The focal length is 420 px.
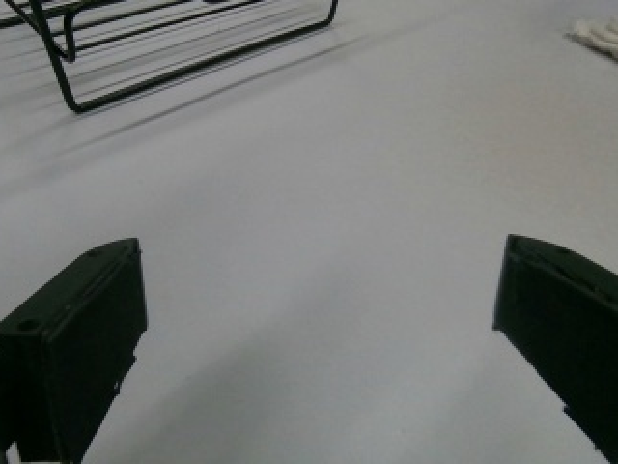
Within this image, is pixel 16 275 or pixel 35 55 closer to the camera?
pixel 16 275

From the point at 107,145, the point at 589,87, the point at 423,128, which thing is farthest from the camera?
the point at 589,87

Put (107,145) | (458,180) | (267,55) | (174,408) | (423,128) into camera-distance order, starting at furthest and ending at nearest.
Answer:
1. (267,55)
2. (423,128)
3. (458,180)
4. (107,145)
5. (174,408)

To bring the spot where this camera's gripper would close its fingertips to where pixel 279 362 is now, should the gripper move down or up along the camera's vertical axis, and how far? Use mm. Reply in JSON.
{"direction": "down", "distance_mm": 38}

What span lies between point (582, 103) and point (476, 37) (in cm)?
9.4

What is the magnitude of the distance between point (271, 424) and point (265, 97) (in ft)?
0.590

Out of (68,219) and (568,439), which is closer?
(568,439)

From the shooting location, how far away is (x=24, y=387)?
0.190ft

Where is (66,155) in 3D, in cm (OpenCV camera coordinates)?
(-11.6, -3.7, 19.2)

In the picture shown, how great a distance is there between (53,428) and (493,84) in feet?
1.030

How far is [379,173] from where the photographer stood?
219 millimetres

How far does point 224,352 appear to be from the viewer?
146 millimetres

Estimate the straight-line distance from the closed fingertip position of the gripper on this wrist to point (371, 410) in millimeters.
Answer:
63

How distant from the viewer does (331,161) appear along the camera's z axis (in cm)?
21.9

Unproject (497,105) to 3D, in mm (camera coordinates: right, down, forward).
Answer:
(120, -81, 277)

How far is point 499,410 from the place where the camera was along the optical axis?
150 millimetres

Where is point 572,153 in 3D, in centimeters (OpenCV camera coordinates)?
(15.3, -4.6, 25.5)

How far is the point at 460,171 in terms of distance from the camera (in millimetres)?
230

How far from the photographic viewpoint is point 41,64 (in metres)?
0.233

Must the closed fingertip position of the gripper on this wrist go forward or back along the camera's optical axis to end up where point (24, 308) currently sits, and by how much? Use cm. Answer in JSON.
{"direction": "back", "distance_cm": 5.1}

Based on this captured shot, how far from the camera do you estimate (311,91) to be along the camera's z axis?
256 millimetres

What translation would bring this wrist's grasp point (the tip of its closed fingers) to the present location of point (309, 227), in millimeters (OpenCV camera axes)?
(-1, -10, 75)

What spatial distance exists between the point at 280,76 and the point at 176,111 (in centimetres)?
7.3

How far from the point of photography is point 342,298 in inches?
6.62

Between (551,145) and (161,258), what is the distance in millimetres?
231

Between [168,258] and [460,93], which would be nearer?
[168,258]

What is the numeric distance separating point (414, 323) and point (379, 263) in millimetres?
29
